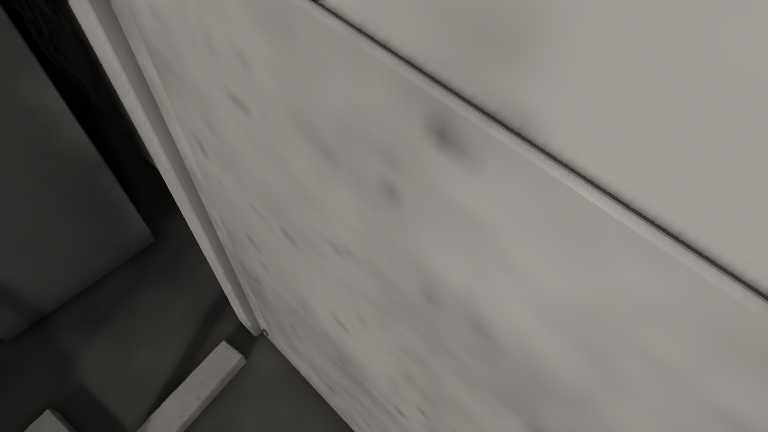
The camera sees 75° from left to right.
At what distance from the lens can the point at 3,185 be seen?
567 mm

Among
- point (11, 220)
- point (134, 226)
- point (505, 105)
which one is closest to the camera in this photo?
point (505, 105)

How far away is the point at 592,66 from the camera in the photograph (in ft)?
0.310

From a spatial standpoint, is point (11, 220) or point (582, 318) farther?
point (11, 220)

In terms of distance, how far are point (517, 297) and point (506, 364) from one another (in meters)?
0.047

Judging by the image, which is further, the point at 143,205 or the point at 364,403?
the point at 143,205

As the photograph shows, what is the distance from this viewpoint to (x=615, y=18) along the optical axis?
8.6cm

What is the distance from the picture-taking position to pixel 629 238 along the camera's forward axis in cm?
10.8

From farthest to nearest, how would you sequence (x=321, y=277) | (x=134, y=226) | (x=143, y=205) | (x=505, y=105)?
(x=143, y=205) > (x=134, y=226) > (x=321, y=277) > (x=505, y=105)

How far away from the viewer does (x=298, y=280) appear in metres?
0.353

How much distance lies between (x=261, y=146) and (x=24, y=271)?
0.595 metres

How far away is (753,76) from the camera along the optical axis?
7.6 cm

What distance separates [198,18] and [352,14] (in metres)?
0.097

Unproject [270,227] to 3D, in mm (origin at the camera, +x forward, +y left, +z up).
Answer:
(321, 72, -7)

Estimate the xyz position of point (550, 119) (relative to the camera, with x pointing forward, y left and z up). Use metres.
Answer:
(0.109, -0.036, 0.021)

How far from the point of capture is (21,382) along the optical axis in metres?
0.681

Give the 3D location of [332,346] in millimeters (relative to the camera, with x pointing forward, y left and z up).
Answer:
(407, 41, -105)

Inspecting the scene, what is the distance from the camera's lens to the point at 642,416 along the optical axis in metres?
0.146

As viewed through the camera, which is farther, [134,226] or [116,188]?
[134,226]

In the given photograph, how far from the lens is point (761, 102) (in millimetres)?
77

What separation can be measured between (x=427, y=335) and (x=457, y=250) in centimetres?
8.1

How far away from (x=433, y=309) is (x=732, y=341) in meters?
0.118

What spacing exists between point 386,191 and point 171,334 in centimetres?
65.2
